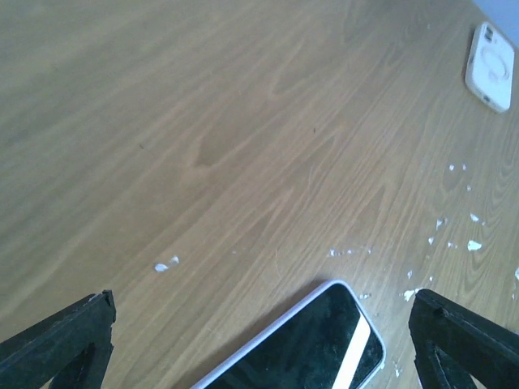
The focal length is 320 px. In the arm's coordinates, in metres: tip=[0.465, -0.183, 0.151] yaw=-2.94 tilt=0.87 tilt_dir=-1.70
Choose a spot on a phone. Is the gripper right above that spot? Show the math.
Phone: pixel (325, 344)
Where the gripper would land: (189, 316)
Error right in the picture ≈ 0.099 m
Error up in the picture ≈ -0.020 m
Picture right, in the arm's axes = (cos(yaw), sin(yaw)) = (cos(-2.94), sin(-2.94)) = (-0.980, -0.200)
Picture up, in the arm's axes = (-sin(yaw), cos(yaw)) = (0.200, -0.980)
Move = error right × picture right + error up × picture up = 0.099 × (-0.980, -0.200) + (-0.020) × (0.200, -0.980) = (-0.101, 0.000) m
New position = tip + move = (0.465, -0.183) + (-0.101, 0.000) = (0.364, -0.183) m
Distance to move = √((-0.101)² + 0.000²) = 0.101 m
Lined up (within 0.02 m)? 0.101 ≥ 0.02, so no
